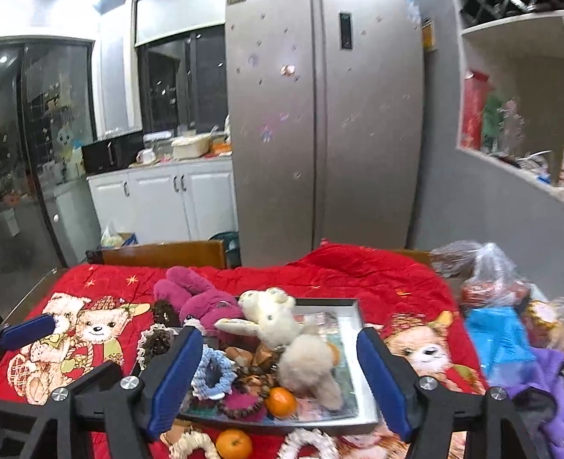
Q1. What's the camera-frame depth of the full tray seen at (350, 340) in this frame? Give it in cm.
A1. approx. 35.5 centimetres

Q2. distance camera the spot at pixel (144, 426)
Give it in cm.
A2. approx. 5.4 centimetres

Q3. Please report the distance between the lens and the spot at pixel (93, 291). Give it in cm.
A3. approx. 46.7 centimetres

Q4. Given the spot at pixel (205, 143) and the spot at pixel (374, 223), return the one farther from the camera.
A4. the spot at pixel (205, 143)

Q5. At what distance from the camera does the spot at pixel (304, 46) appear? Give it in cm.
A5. approx. 94.2 centimetres

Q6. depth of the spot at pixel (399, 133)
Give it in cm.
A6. approx. 107.3 centimetres

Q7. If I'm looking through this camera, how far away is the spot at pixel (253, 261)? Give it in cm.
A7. approx. 144.6 centimetres

